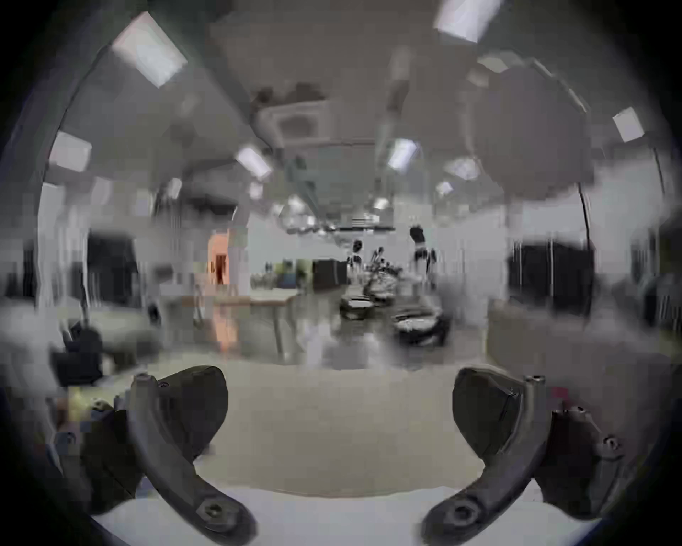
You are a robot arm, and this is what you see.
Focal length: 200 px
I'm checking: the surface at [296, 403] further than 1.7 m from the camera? No
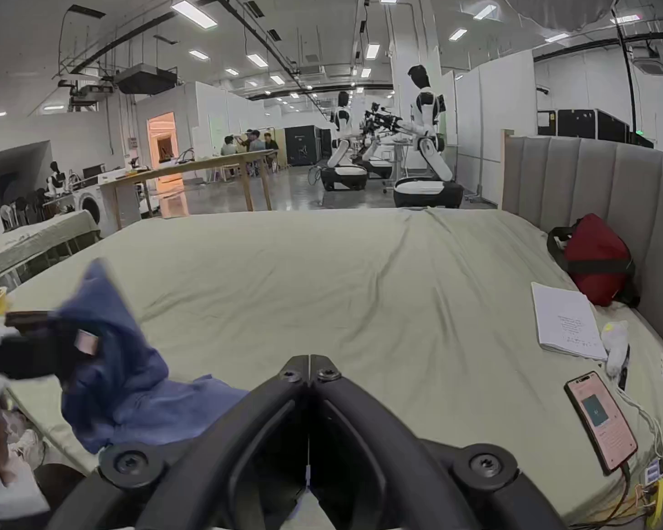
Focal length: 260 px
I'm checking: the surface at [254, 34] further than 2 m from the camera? Yes
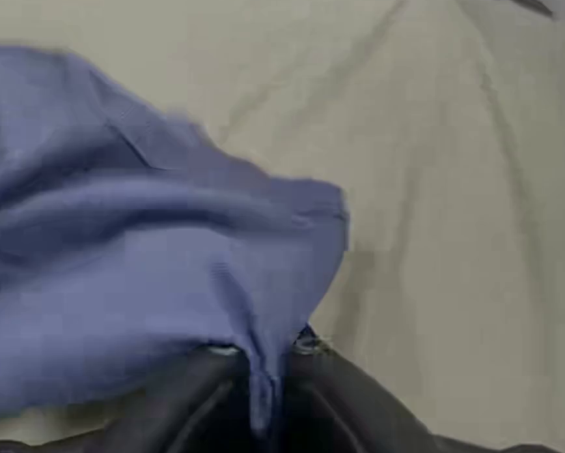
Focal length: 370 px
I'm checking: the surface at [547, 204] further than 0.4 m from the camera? No
